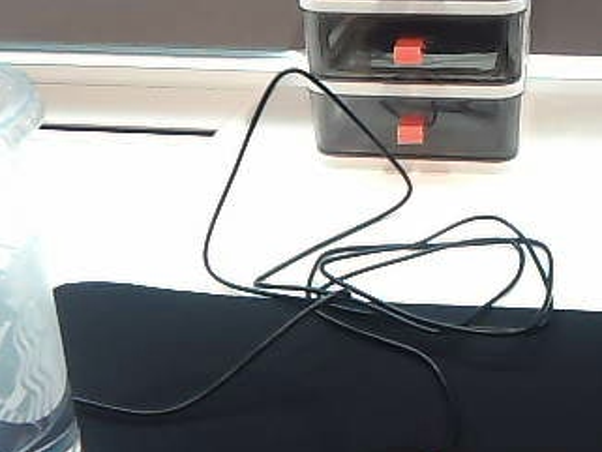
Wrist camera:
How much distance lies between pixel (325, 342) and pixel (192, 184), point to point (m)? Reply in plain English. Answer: Somewhere around 0.194 m.
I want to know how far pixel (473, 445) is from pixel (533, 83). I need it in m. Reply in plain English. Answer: It's about 0.404 m.
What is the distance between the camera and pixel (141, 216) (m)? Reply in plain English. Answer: Pixel (141, 216) sits about 0.502 m away.
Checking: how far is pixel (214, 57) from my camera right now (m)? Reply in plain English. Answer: I'd estimate 0.750 m.
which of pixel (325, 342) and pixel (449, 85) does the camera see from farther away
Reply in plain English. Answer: Pixel (449, 85) is the farther one.
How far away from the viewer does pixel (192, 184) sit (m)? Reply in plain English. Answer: Somewhere near 0.534 m.
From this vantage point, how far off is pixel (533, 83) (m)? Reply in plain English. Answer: Pixel (533, 83) sits about 0.644 m away.
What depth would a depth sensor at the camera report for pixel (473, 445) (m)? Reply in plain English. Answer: About 0.308 m.
